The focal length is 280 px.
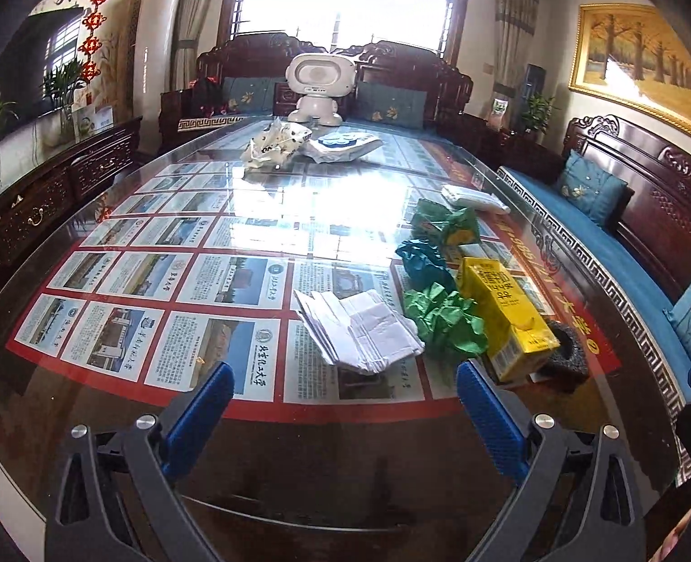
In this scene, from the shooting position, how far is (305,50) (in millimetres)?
1571

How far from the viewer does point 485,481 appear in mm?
131

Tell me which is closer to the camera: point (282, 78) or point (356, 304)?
point (356, 304)

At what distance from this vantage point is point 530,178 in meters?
1.320

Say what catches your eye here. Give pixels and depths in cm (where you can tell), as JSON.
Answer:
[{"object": "yellow milk carton", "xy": [507, 318], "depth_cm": 19.4}, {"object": "dark teal wad", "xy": [424, 264], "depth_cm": 24.6}, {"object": "black foam block", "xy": [566, 350], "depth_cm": 20.7}, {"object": "glass table", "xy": [314, 466]}, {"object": "green-yellow wrapper", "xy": [448, 223], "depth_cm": 32.8}]

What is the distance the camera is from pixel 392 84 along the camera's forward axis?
67.86 inches

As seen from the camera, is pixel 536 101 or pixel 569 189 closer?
pixel 569 189

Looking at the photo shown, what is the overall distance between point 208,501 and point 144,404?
80 mm

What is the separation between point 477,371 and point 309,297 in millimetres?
135

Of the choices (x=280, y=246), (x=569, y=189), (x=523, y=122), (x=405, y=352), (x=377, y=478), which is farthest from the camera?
(x=523, y=122)

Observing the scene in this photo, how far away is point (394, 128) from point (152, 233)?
1.732 metres

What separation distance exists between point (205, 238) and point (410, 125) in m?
1.957

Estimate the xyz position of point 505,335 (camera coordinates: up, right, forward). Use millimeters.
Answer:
(-42, 127, 192)

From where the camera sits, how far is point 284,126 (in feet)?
1.645

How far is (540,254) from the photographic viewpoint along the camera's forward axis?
39.0cm

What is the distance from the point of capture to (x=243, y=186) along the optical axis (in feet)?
1.336

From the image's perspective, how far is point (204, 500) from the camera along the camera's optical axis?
104mm

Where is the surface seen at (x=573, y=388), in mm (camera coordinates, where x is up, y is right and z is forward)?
(-104, 224, 190)
